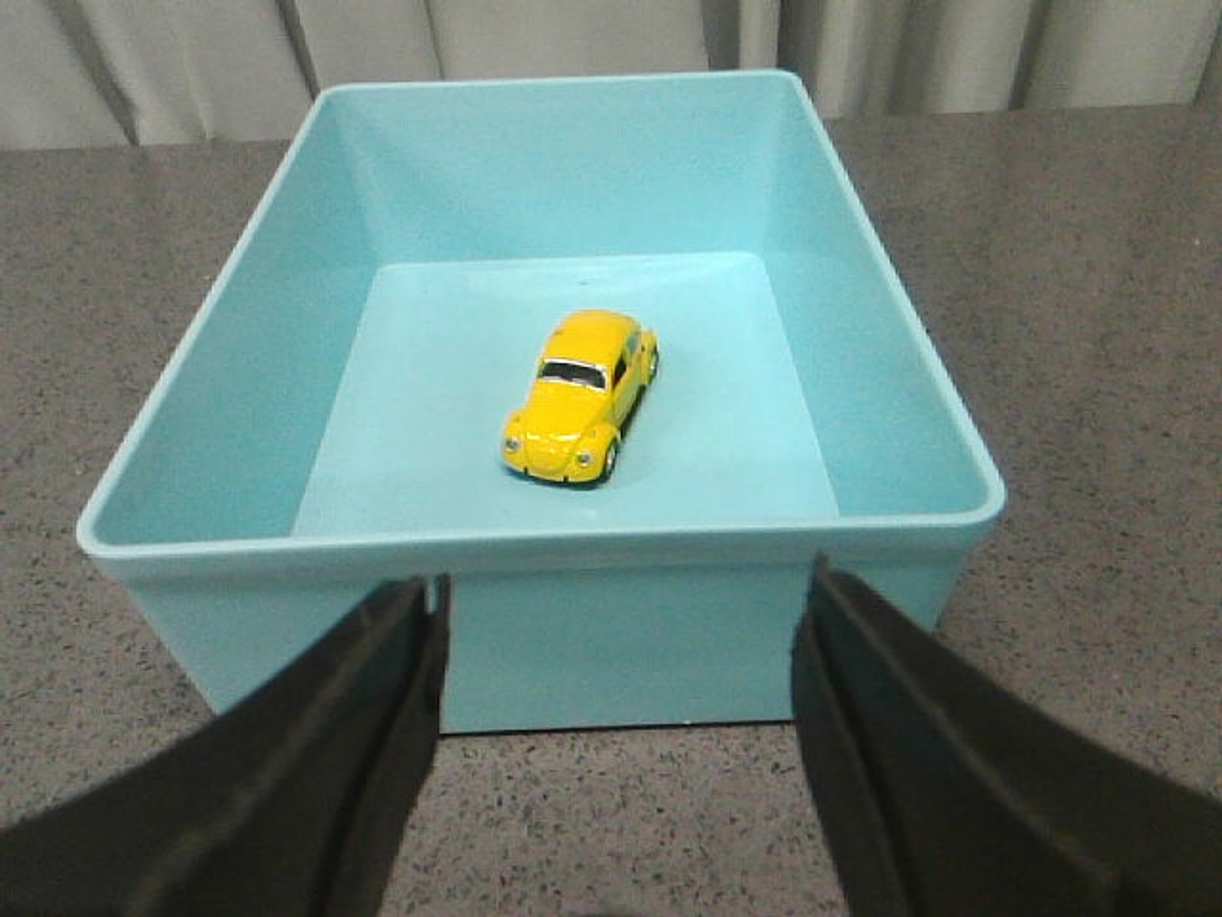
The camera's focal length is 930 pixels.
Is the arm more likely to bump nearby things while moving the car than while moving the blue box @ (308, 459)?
no

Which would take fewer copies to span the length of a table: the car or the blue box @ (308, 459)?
the blue box

